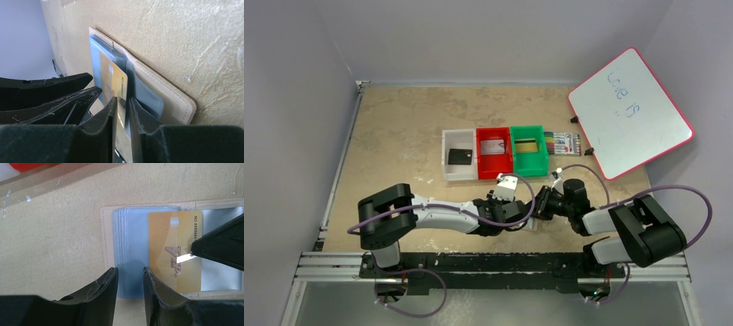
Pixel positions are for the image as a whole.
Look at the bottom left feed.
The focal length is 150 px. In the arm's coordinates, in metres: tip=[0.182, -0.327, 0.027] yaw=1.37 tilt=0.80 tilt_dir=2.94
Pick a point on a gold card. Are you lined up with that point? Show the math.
Gold card: pixel (171, 265)
Going straight down, the gripper lands at: (130, 269)
Offset right in the picture ~ 0.043 m
Offset up in the picture ~ 0.006 m
Picture right, in the arm's axes = (cos(yaw), sin(yaw)) = (cos(1.37), sin(1.37)) = (0.199, 0.980)
Picture up, in the arm's axes = (-sin(yaw), cos(yaw)) = (-0.980, 0.199)
Move = offset right * picture right + offset up * picture up = 0.043 * (0.199, 0.980) + 0.006 * (-0.980, 0.199) = (0.003, 0.043) m
New position = tip + move = (0.182, -0.327) + (0.003, 0.043) = (0.185, -0.284) m
Distance to move = sqrt(0.003**2 + 0.043**2) = 0.043 m
Lined up (within 0.02 m)? 0.043 >= 0.02, so no
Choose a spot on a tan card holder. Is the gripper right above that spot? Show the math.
Tan card holder: pixel (107, 248)
Going straight down, the gripper lands at: (130, 269)
Offset right in the picture ~ -0.026 m
Offset up in the picture ~ 0.022 m
Picture right, in the arm's axes = (cos(yaw), sin(yaw)) = (cos(1.37), sin(1.37)) = (0.199, 0.980)
Picture up, in the arm's axes = (-sin(yaw), cos(yaw)) = (-0.980, 0.199)
Move = offset right * picture right + offset up * picture up = -0.026 * (0.199, 0.980) + 0.022 * (-0.980, 0.199) = (-0.027, -0.021) m
New position = tip + move = (0.182, -0.327) + (-0.027, -0.021) = (0.155, -0.348) m
Distance to move = sqrt((-0.027)**2 + (-0.021)**2) = 0.034 m
Lined up (within 0.02 m)? 0.034 >= 0.02, so no
